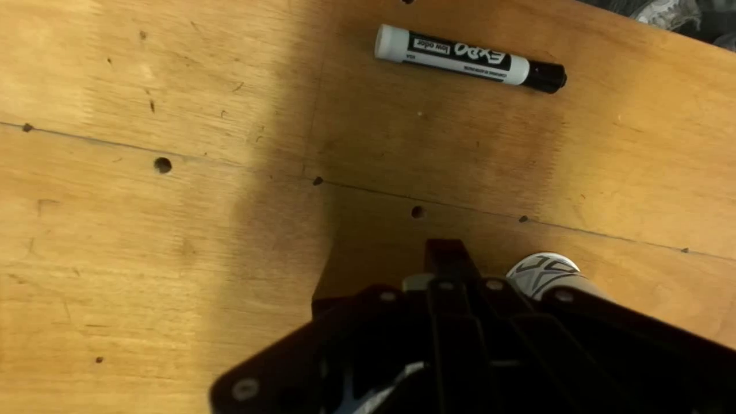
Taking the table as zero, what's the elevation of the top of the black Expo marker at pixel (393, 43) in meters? Approximately 0.018 m.
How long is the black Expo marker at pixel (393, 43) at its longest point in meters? Approximately 0.119 m.
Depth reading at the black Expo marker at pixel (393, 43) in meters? Approximately 0.234 m.
